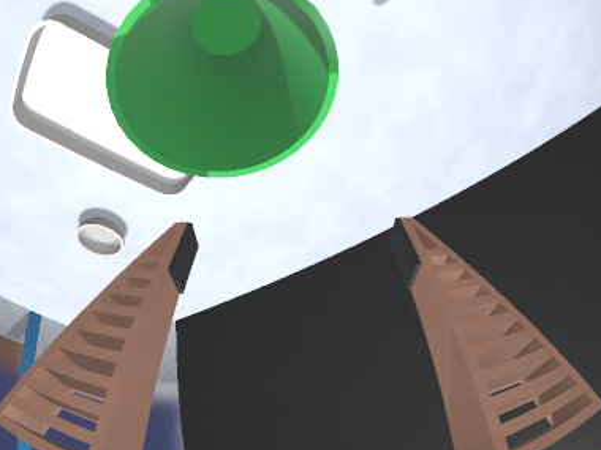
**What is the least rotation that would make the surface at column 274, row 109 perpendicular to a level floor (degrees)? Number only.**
6

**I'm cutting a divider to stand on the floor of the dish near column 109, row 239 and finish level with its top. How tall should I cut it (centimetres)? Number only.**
1.3

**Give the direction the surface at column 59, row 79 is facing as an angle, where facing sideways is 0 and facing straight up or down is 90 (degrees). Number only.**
90

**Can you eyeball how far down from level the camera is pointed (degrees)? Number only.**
37

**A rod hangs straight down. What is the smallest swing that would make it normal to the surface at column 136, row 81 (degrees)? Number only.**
84

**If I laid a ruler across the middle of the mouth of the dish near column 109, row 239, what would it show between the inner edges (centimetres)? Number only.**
5.0

